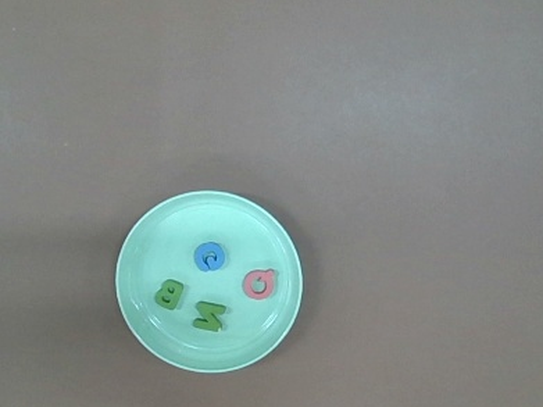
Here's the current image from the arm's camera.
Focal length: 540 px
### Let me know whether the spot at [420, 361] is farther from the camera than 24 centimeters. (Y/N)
Y.

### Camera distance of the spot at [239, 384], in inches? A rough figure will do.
24

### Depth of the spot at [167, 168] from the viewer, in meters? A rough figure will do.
0.59

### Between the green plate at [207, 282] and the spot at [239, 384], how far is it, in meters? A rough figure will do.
0.12

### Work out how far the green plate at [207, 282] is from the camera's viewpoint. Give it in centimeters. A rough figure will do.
59

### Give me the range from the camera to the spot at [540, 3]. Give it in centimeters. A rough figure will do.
56

